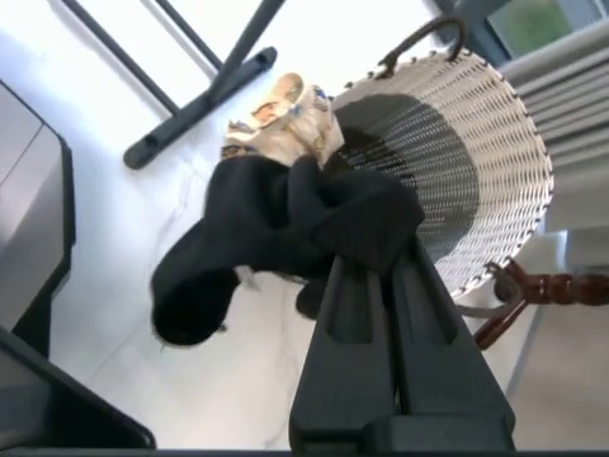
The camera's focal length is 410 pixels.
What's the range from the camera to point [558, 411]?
Roughly 1050 mm from the viewpoint.
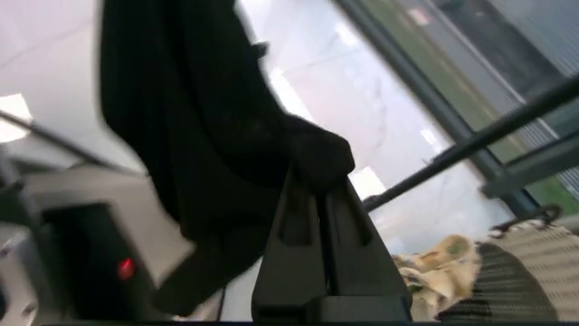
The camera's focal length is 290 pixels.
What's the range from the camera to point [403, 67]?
Roughly 1435 mm from the viewpoint.
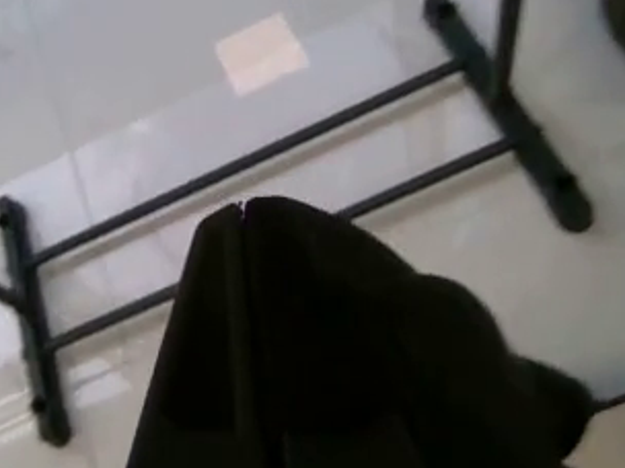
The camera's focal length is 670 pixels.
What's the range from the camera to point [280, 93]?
Roughly 1070 mm from the viewpoint.
